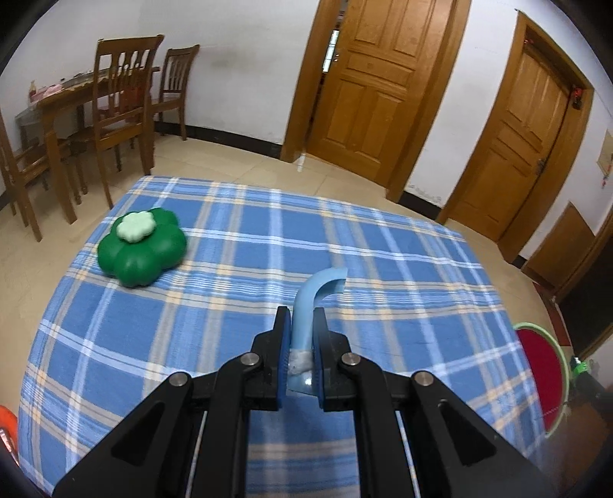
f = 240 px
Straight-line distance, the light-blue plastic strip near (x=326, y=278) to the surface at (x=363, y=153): 76.4 inches.
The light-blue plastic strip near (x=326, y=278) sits 5.0 inches from the camera.
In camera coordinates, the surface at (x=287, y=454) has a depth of 4.3 inches.
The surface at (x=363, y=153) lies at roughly 71.0 inches from the camera.
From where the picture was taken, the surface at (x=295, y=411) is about 5.3 inches away.
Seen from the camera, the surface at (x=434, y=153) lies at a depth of 54.0 inches.
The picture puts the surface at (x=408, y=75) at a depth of 49.2 inches.
